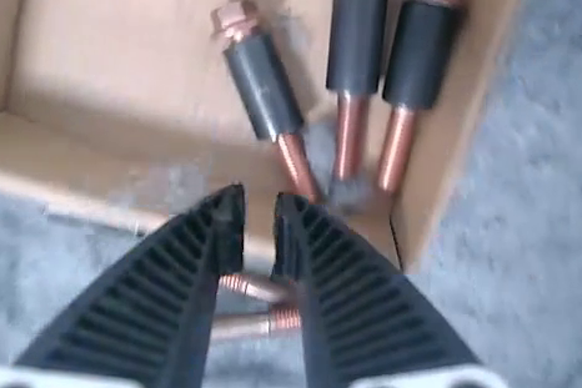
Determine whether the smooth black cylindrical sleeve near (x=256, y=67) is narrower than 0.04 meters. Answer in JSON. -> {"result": true}
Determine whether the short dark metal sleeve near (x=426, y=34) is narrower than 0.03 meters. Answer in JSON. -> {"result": true}
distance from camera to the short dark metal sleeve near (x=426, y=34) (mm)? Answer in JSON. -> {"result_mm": 183}
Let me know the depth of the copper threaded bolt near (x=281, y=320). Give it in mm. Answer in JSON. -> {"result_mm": 207}
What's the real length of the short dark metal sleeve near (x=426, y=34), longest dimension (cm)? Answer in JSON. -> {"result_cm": 3.4}
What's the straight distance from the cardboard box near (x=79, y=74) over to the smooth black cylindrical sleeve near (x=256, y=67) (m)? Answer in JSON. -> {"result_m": 0.072}
